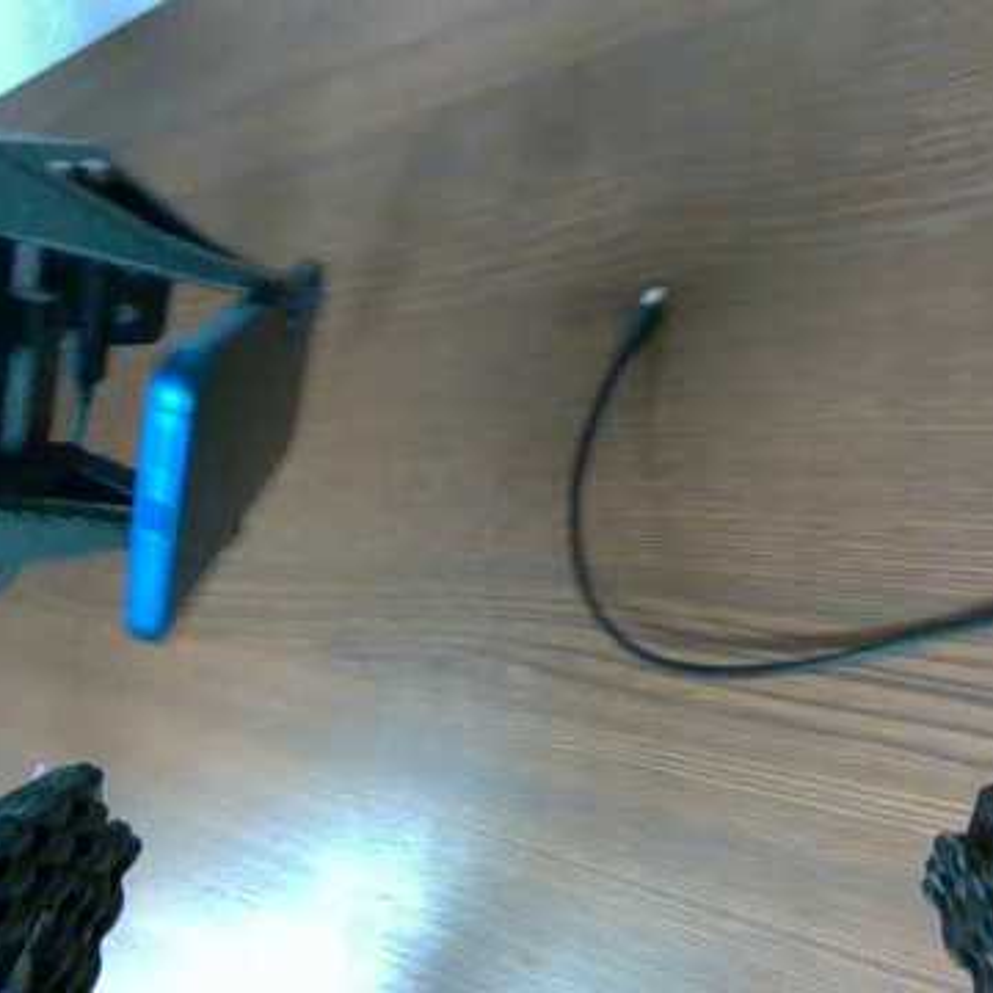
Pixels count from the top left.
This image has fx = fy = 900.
- how far is the hand from the phone at the finger tips
- around 154 mm
